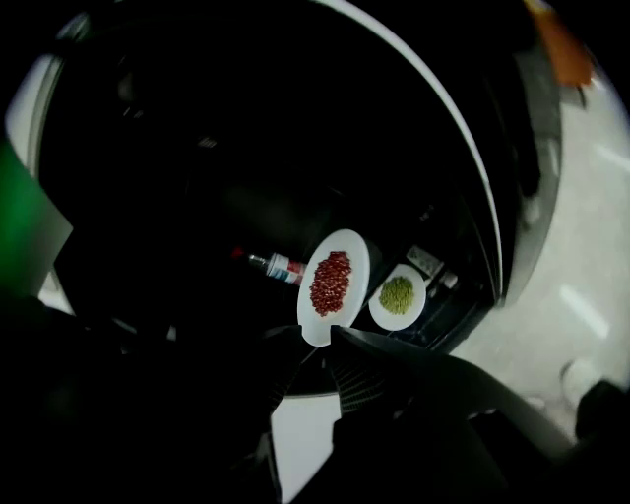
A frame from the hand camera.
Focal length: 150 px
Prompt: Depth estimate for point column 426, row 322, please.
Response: 48.3 centimeters

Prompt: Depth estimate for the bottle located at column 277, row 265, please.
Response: 36.3 centimeters

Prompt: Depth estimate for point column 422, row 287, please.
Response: 25.8 centimeters

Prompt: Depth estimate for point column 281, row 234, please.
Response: 37.9 centimeters

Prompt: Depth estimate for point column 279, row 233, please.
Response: 37.6 centimeters

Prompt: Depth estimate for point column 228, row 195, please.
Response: 30.9 centimeters

